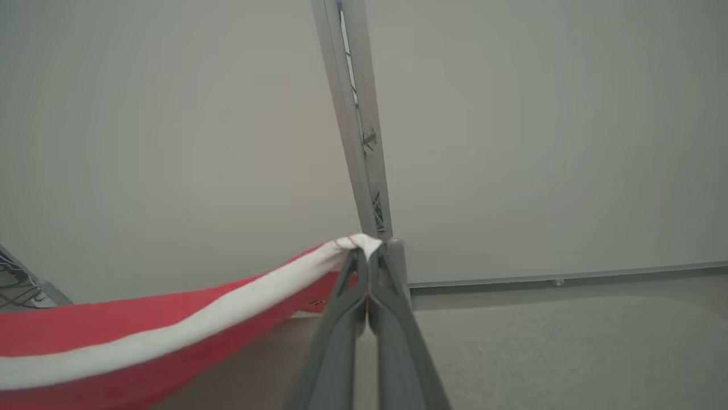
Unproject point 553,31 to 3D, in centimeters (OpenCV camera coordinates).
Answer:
(24.5, -22.4, 35.5)

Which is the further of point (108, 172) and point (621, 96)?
point (108, 172)

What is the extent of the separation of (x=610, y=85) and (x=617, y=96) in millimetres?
22

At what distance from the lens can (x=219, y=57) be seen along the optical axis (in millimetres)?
399

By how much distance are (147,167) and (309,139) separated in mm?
303

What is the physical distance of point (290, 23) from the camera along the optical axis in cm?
37.7

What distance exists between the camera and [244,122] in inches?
17.55

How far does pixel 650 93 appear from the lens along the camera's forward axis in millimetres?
381

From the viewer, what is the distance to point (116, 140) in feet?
1.552

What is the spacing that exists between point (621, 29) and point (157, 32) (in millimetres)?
625

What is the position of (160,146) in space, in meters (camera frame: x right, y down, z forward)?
(-0.345, -0.100, 0.473)

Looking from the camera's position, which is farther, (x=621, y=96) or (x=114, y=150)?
(x=114, y=150)

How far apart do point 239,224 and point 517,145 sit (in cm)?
51.0

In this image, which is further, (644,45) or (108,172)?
(108,172)

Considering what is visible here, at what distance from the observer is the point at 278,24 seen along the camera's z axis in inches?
14.88

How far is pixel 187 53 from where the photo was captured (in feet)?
1.311

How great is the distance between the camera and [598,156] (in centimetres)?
43.3

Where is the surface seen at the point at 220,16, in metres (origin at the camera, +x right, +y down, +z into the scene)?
(-0.193, -0.255, 0.376)

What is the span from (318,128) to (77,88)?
39.4 cm

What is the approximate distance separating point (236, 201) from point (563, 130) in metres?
0.554

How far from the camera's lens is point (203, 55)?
399 millimetres
